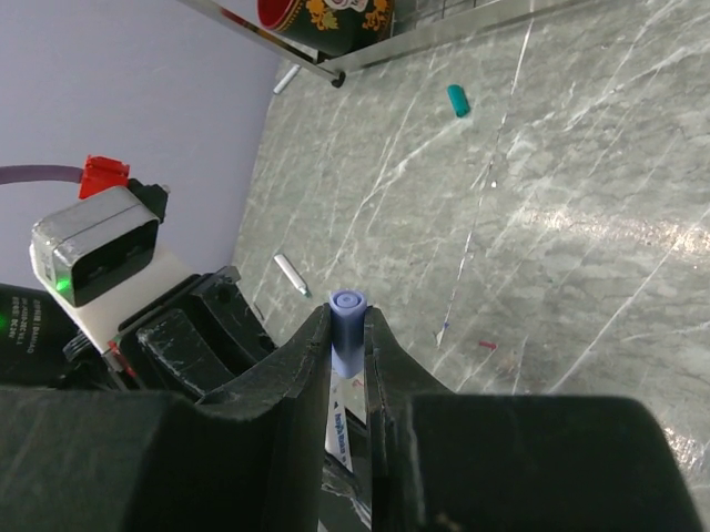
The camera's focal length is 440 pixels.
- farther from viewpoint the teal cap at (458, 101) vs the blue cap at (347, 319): teal cap
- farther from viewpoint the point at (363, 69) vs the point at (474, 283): point at (363, 69)
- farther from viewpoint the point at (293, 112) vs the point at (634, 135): point at (293, 112)
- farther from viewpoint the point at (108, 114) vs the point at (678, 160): point at (108, 114)
